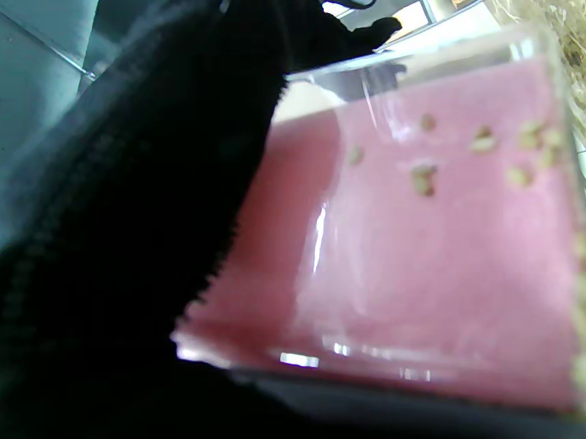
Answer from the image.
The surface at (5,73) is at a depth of 2106 millimeters.
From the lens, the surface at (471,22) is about 786 millimeters away.
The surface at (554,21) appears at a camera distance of 395 millimeters.
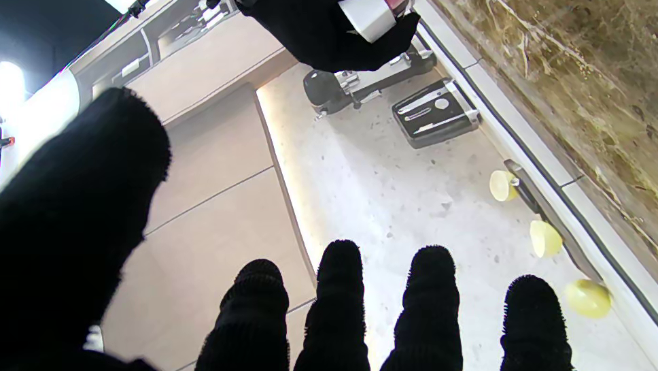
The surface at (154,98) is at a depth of 782 millimeters.
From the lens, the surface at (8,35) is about 2166 millimeters away.
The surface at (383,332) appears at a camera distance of 446 millimeters.
